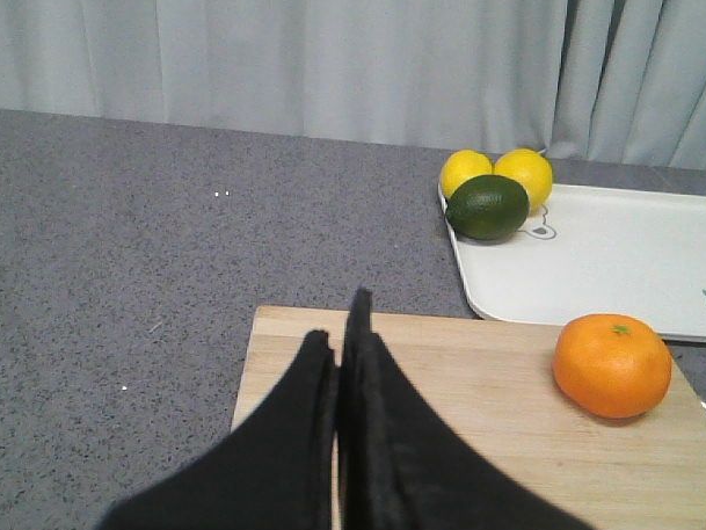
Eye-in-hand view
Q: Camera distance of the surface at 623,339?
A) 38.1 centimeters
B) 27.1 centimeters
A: A
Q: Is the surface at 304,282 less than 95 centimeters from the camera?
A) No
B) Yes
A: B
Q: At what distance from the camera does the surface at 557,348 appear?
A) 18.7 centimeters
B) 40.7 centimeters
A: B
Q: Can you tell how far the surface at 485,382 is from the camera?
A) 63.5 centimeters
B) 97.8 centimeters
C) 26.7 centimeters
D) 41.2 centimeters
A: D
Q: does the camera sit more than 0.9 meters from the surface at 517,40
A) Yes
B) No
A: B
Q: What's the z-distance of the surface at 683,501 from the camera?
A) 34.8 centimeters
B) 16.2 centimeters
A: A
